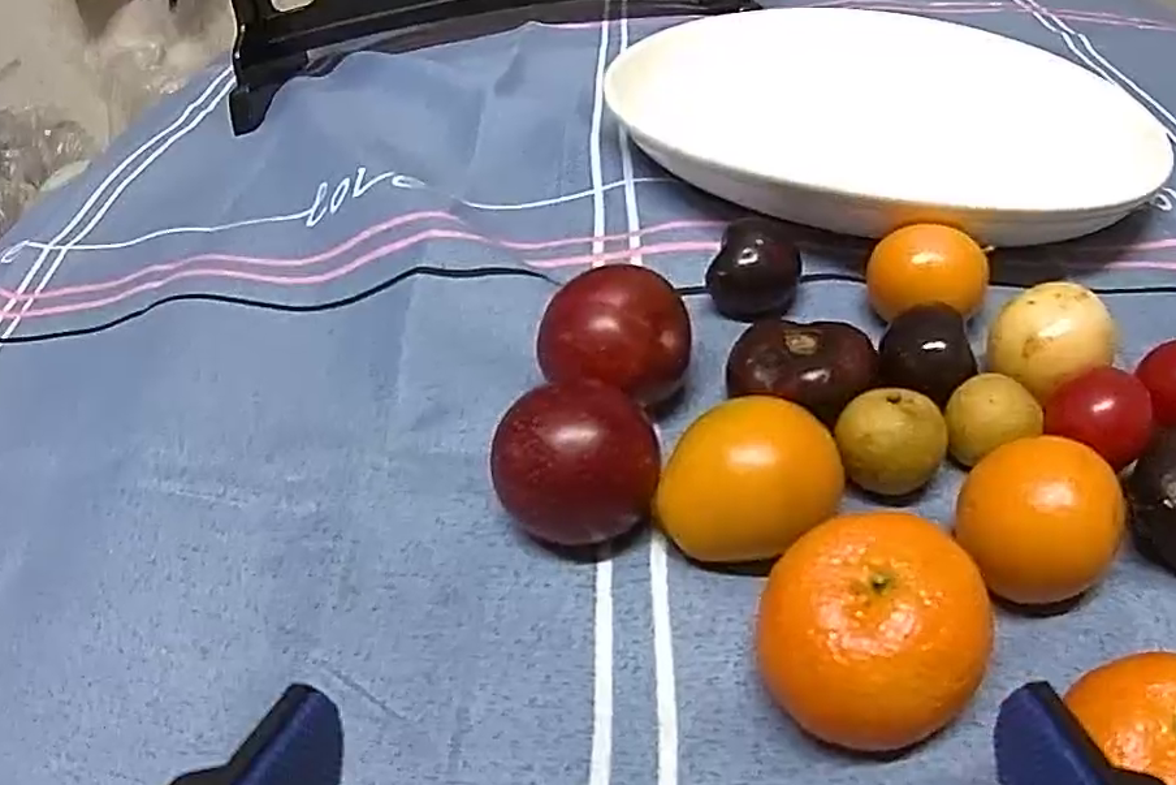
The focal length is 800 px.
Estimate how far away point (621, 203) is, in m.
0.300
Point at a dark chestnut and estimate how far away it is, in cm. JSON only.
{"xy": [757, 264], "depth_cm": 24.0}
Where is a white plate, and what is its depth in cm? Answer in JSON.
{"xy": [865, 123], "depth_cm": 34.5}
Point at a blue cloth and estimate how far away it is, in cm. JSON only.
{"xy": [42, 587], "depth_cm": 18.2}
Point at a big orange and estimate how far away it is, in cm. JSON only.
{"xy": [873, 629], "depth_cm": 13.0}
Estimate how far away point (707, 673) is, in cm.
16.2
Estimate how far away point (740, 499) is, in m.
0.168
